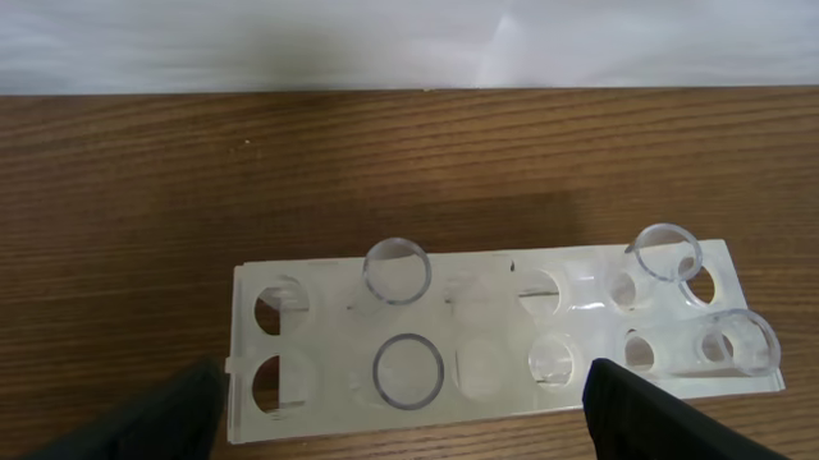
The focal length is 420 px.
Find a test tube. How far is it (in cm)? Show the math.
Position in the image: (721, 344)
Endpoints: (622, 346), (777, 341)
Span in the image = sqrt((777 - 622)^2 + (346 - 341)^2) = 155 px
True span: about 5.2 cm
Distance from the camera = focal length * true span / span in the image = 420 * 5.2 / 155 = 14.1 cm
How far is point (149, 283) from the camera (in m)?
0.22
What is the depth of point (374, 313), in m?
0.14
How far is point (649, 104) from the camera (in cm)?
29.5
